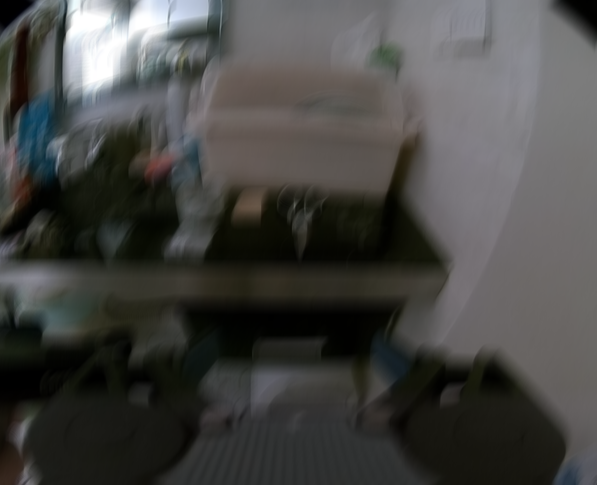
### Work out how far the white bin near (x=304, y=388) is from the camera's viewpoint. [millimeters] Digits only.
689

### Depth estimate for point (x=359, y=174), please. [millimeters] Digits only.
476

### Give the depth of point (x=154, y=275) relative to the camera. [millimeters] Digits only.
353

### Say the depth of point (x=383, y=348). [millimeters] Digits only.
107

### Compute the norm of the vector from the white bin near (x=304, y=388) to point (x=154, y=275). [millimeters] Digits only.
504

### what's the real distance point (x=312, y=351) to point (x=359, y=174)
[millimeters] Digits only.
371

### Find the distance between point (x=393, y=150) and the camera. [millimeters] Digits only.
441

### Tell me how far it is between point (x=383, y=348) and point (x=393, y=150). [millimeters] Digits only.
435

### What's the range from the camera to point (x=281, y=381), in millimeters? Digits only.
696

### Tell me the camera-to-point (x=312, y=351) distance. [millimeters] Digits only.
577

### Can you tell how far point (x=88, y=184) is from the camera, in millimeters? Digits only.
545

